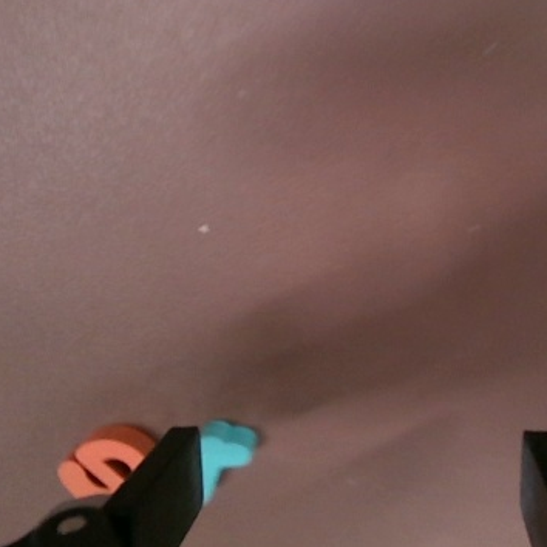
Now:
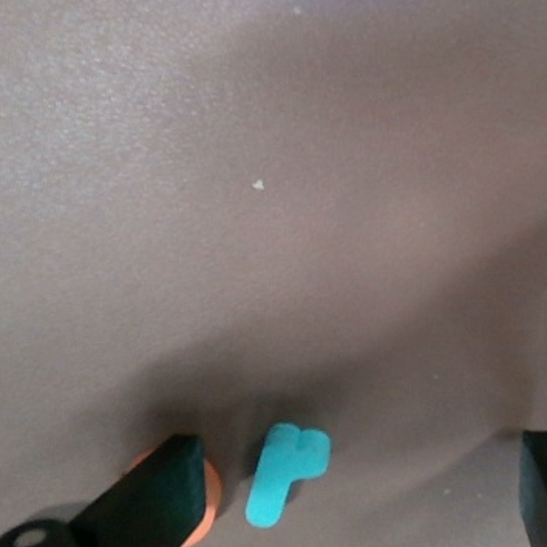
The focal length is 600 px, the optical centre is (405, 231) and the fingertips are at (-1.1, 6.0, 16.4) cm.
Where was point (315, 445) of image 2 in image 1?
[242, 440]
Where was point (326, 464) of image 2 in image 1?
[252, 454]
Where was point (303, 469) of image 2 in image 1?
[232, 459]
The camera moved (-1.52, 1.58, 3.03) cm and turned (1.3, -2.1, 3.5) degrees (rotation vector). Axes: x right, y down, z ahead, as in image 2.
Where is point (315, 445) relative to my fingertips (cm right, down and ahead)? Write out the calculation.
Same point in image 1: (242, 440)
Lens distortion: small
Without the rotation = (242, 440) rotated by (-1.3, 2.1, -3.5) degrees = (278, 462)
Parallax in x = 278 − 315 = -37 px
Pixels from centre = 278 − 405 = -127 px
Depth = (focal length × move right − pixels from centre × move ahead) ÷ parallax = (600 × (-1.52) − (-127) × 3.03) ÷ (-37) = (-912 − (-384.81)) ÷ (-37) = -527.19 ÷ (-37) = 14.2 cm
Right of the camera = (x − centre x) × depth ÷ focal length = (315 − 405) × 14.2 ÷ 600 = -2.1 cm
Down from the camera = (y − centre y) × depth ÷ focal length = (445 − 231) × 14.2 ÷ 600 = 5.1 cm
From the fingertips = (right, down, depth) − fingertips = (-2.1, 5.1, 14.2) − (-1.1, 6.0, 16.4) = (-1.0, -0.9, -2.2) cm
If I closed now, would that point be between the fingertips? maybe
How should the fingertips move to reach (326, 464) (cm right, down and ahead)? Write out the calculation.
Same point in image 1: (252, 454)
Lens distortion: small
Without the rotation = (252, 454) rotated by (-1.3, 2.1, -3.5) degrees = (288, 476)
Parallax in x = 288 − 326 = -38 px
Pixels from centre = 288 − 405 = -117 px
Depth = (focal length × move right − pixels from centre × move ahead) ÷ parallax = (600 × (-1.52) − (-117) × 3.03) ÷ (-38) = (-912 − (-354.51)) ÷ (-38) = -557.49 ÷ (-38) = 14.7 cm
Right of the camera = (x − centre x) × depth ÷ focal length = (326 − 405) × 14.7 ÷ 600 = -1.9 cm
Down from the camera = (y − centre y) × depth ÷ focal length = (464 − 231) × 14.7 ÷ 600 = 5.7 cm
From the fingertips = (right, down, depth) − fingertips = (-1.9, 5.7, 14.7) − (-1.1, 6.0, 16.4) = (-0.8, -0.3, -1.7) cm
If I closed now, would that point be between the fingertips? yes
